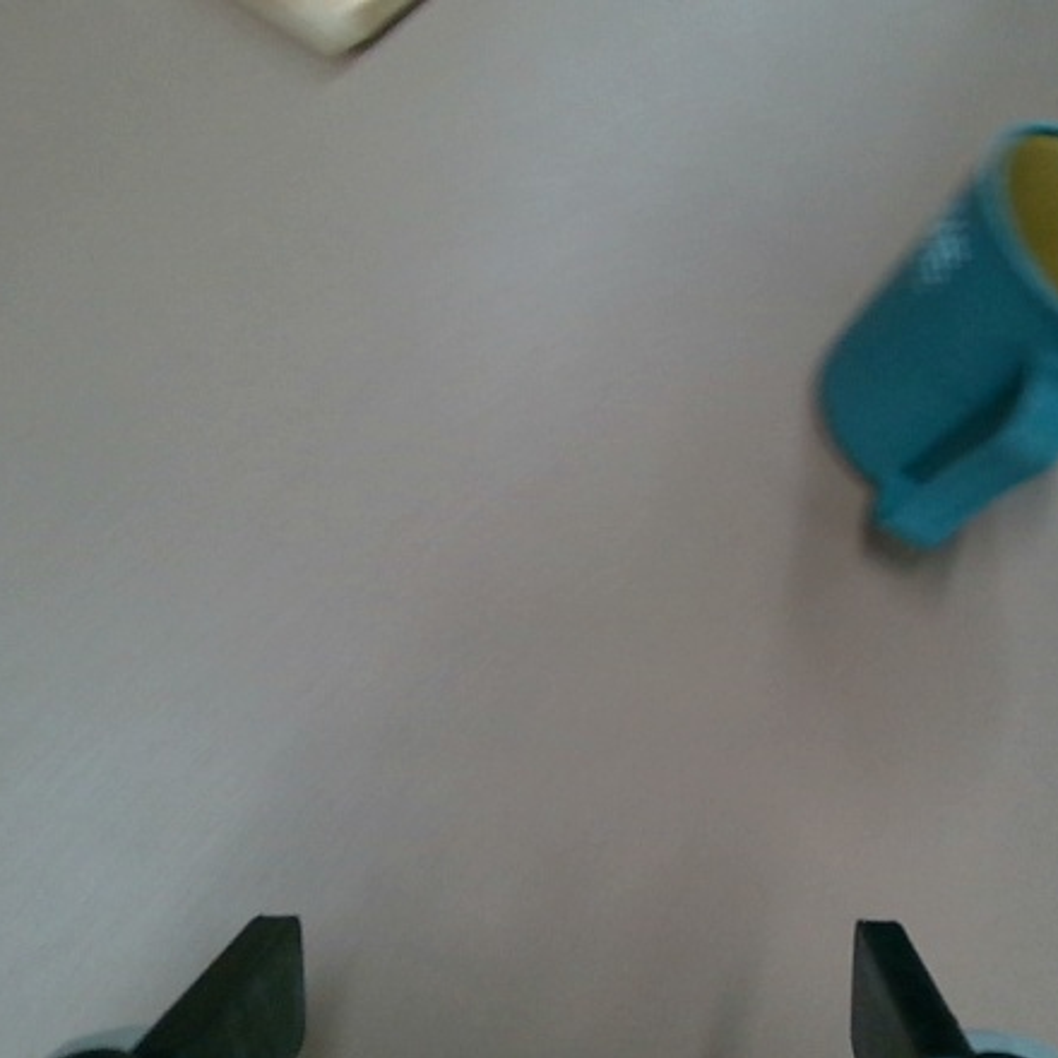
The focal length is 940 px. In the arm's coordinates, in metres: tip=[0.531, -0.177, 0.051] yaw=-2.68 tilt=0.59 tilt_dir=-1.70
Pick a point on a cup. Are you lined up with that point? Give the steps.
Cup: at (1020, 325)
Spot straight below the gripper: (505, 949)
Offset right in the image ≈ 0.113 m
Offset up in the image ≈ 0.148 m
Image right, in the arm's axes = (cos(yaw), sin(yaw)) = (cos(-2.68), sin(-2.68)) = (-0.895, -0.445)
Image up, in the arm's axes = (-sin(yaw), cos(yaw)) = (0.445, -0.895)
Move = offset right × image right + offset up × image up = 0.113 × (-0.895, -0.445) + 0.148 × (0.445, -0.895) = (-0.035, -0.183) m
Goal = tip + move = (0.531, -0.177) + (-0.035, -0.183) = (0.496, -0.360) m
Length of the move = √((-0.035)² + (-0.183)²) = 0.186 m
Lined up (within 0.02 m)? 0.186 ≥ 0.02, so no
